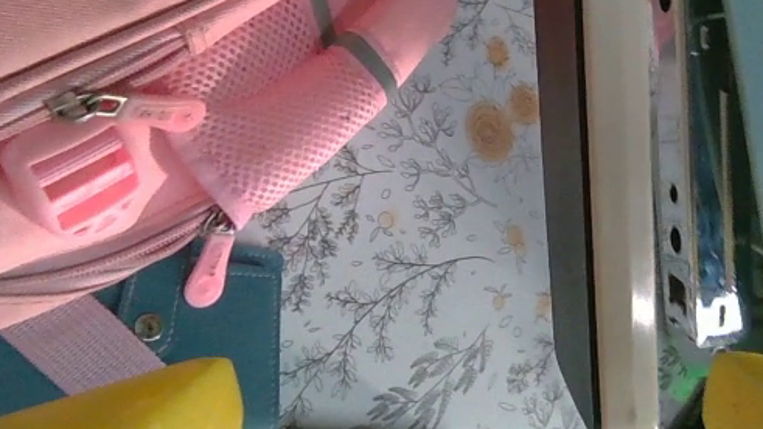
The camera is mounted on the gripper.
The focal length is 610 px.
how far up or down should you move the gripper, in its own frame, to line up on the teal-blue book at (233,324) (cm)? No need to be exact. 9 down
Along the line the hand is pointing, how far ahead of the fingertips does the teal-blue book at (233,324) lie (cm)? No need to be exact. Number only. 12
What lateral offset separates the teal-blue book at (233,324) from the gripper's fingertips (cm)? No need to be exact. 9 to the left
